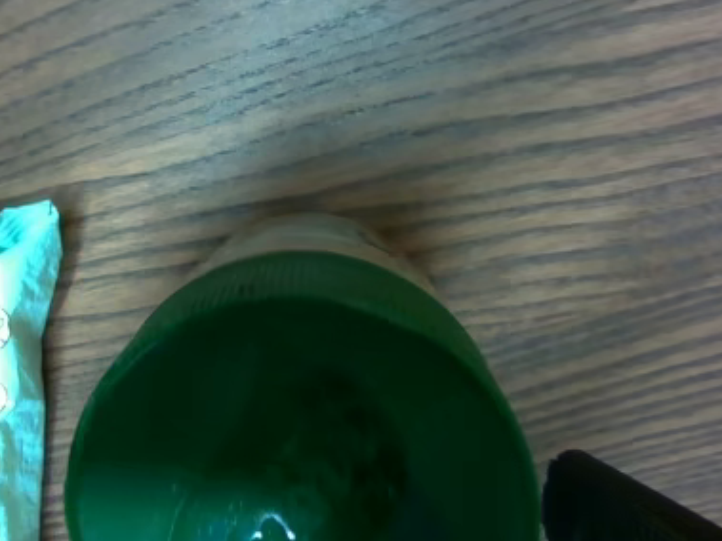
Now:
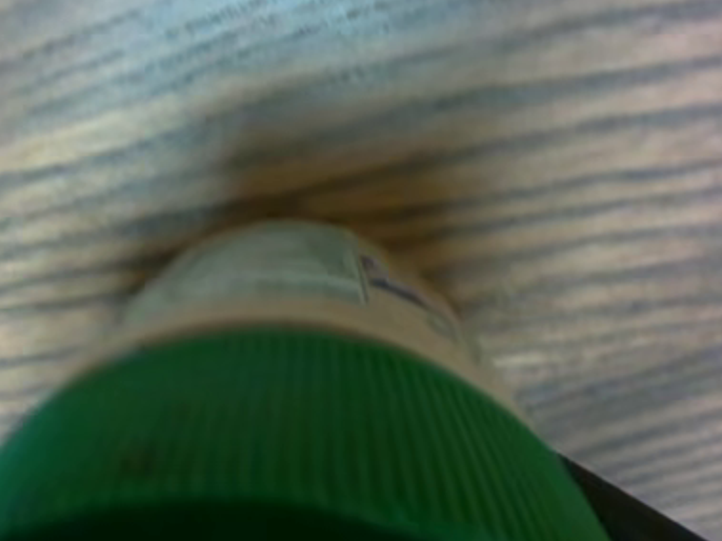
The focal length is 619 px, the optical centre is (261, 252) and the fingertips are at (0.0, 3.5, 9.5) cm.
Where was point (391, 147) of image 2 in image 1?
[383, 163]
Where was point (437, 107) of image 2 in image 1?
[415, 135]
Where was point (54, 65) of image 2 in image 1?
[146, 102]
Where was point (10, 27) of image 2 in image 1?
[116, 74]
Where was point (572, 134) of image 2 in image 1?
[512, 155]
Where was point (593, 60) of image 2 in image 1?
[526, 104]
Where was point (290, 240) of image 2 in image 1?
[314, 221]
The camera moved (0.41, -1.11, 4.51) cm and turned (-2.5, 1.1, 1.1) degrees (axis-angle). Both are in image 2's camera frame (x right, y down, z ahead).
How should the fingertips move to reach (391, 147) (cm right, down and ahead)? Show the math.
Match in image 1: (383, 163)
Lens distortion: small
With the camera's turn undone = (383, 163) rotated by (2.5, -1.1, -1.1) degrees = (370, 133)
Disparity in x = 370 - 391 = -21 px
Pixels from centre = 370 - 261 = 109 px
Depth = (focal length * move right - pixels from centre * move ahead) / disparity = (619 * 0.41 - 109 * 4.51) / (-21) = (253.79 - 491.59) / (-21) = -237.8 / (-21) = 11.3 cm
Right of the camera = (x - centre x) * depth / focal length = (391 - 261) * 11.3 / 619 = 2.4 cm
Down from the camera = (y - centre y) * depth / focal length = (147 - 252) * 11.3 / 619 = -1.9 cm
From the fingertips = (right, down, depth) - fingertips = (2.4, -1.9, 11.3) - (0.0, 3.5, 9.5) = (2.4, -5.4, 1.8) cm
Would the fingertips close on that exact spot? no
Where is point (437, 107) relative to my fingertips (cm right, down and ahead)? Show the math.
Match in image 1: (415, 135)
Lens distortion: small
With the camera's turn undone = (415, 135) rotated by (2.5, -1.1, -1.1) degrees = (401, 105)
Disparity in x = 401 - 437 = -36 px
Pixels from centre = 401 - 261 = 140 px
Depth = (focal length * move right - pixels from centre * move ahead) / disparity = (619 * 0.41 - 140 * 4.51) / (-36) = (253.79 - 631.4) / (-36) = -377.61 / (-36) = 10.5 cm
Right of the camera = (x - centre x) * depth / focal length = (437 - 261) * 10.5 / 619 = 3.0 cm
Down from the camera = (y - centre y) * depth / focal length = (107 - 252) * 10.5 / 619 = -2.5 cm
From the fingertips = (right, down, depth) - fingertips = (3.0, -2.5, 10.5) - (0.0, 3.5, 9.5) = (3.0, -6.0, 1.0) cm
Would the fingertips close on that exact spot? no
